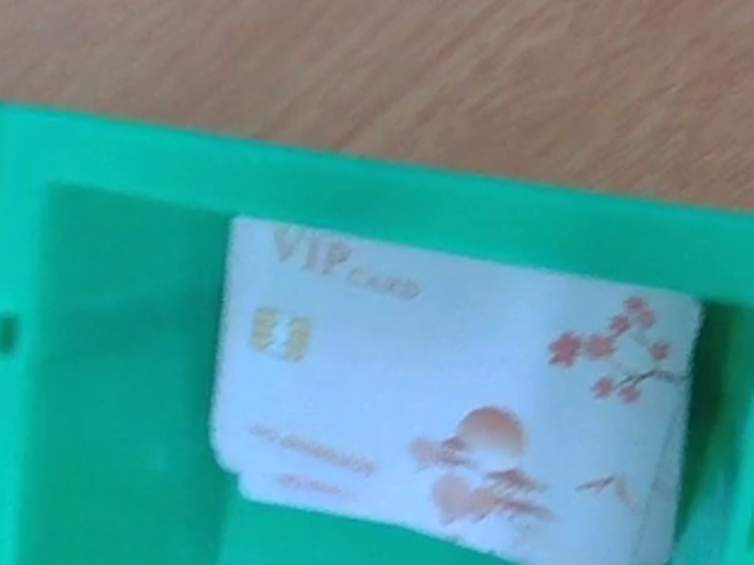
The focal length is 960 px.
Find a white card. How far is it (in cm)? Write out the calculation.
Position in the image: (447, 403)
Edges: (219, 366), (682, 448)
Apparent span = sqrt((682 - 219)^2 + (448 - 366)^2) = 470 px
True span ≈ 9.0 cm
Depth = focal length * true span / apparent span = 960 * 9.0 / 470 = 18.4 cm
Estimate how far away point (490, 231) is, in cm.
11.9
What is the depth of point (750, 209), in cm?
17.8
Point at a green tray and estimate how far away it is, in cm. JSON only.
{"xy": [437, 209], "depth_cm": 12.1}
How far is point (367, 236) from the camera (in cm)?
12.5
